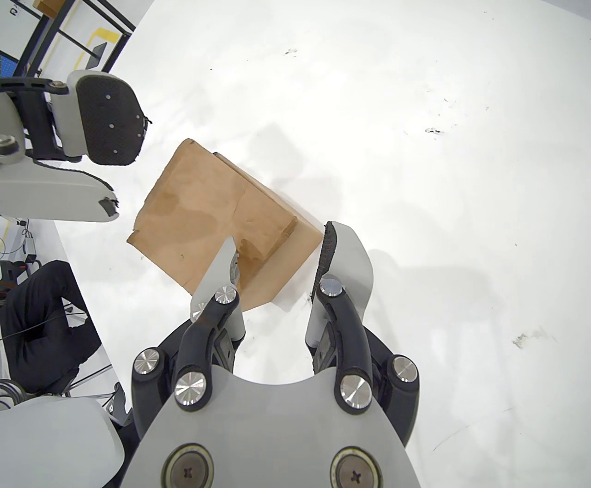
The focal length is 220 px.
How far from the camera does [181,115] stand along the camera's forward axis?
11.80 inches

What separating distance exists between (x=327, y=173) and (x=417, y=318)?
13.7 cm

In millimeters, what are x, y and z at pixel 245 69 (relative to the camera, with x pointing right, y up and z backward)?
(-42, 202, -259)

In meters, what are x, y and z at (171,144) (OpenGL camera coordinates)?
(-0.150, 0.127, -0.301)

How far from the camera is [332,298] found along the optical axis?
75 millimetres

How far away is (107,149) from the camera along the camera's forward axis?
15.5 cm

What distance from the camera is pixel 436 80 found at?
0.550 feet

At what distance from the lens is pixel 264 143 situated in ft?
0.766

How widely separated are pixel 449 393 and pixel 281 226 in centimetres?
16.2

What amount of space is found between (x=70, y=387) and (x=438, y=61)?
1424 mm

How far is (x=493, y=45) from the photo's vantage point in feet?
0.494

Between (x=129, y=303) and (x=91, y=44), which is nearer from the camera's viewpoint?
(x=129, y=303)

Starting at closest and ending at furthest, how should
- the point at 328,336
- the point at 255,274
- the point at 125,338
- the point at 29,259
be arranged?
1. the point at 328,336
2. the point at 255,274
3. the point at 125,338
4. the point at 29,259

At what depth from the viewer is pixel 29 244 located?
1.783 metres

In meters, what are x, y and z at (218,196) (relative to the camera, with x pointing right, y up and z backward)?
(-0.036, 0.024, -0.129)

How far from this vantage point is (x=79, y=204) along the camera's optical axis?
10.3 centimetres

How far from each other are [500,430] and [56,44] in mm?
4460

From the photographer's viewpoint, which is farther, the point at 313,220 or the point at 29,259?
the point at 29,259

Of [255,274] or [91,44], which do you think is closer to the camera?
[255,274]

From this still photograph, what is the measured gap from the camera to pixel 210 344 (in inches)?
2.74

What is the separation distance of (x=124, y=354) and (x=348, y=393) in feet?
1.145

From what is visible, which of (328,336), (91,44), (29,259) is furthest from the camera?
(91,44)

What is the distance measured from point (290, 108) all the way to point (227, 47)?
0.148 m
